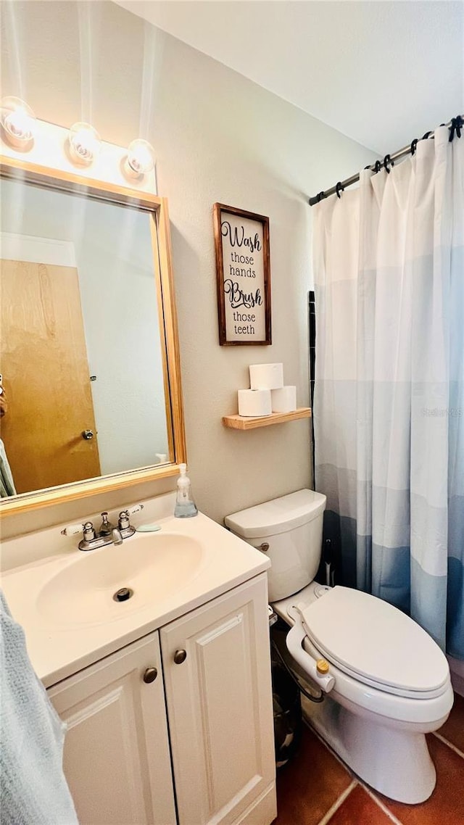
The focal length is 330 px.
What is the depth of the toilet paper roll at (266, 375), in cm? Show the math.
Endpoints: (249, 377), (283, 377)
Physical span ≈ 13.3 cm
Span in the image = 283 − 249 = 34 px
Depth = focal length × physical span / span in the image = 330 × 13.3 / 34 = 129.1 cm
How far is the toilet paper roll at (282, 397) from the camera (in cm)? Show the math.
Endpoints: (284, 386), (284, 413)
Physical span ≈ 10.9 cm
Span in the image = 413 − 386 = 27 px
Depth = focal length × physical span / span in the image = 330 × 10.9 / 27 = 133.2 cm
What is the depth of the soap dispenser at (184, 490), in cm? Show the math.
Endpoints: (185, 463), (185, 518)
Physical span ≈ 18.6 cm
Span in the image = 518 − 463 = 55 px
Depth = focal length × physical span / span in the image = 330 × 18.6 / 55 = 111.6 cm
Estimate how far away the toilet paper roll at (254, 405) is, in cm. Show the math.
Endpoints: (237, 403), (271, 403)
Physical span ≈ 12.7 cm
Span in the image = 271 − 237 = 34 px
Depth = focal length × physical span / span in the image = 330 × 12.7 / 34 = 123.3 cm
